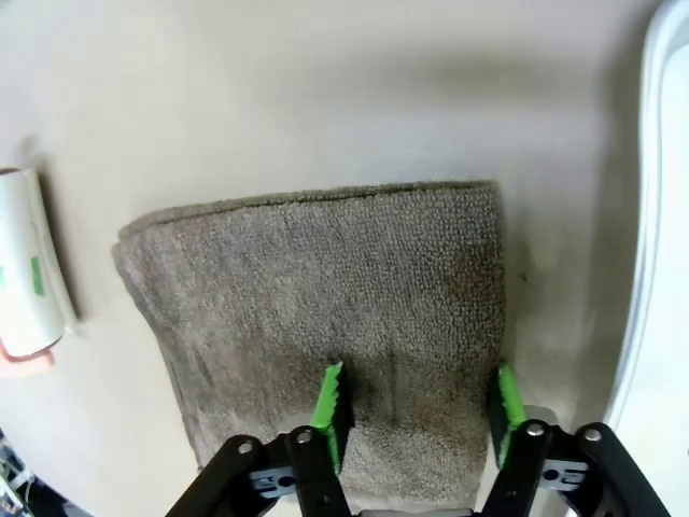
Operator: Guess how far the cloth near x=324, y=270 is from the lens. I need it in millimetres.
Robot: 139
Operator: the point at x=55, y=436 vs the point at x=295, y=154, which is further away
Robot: point at x=55, y=436
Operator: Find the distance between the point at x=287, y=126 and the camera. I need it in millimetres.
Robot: 134
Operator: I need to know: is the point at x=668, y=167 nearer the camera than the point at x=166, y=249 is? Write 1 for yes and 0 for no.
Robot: 1
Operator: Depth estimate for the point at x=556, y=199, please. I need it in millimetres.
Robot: 114
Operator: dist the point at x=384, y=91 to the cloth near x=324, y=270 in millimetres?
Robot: 66
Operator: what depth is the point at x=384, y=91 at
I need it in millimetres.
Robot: 120
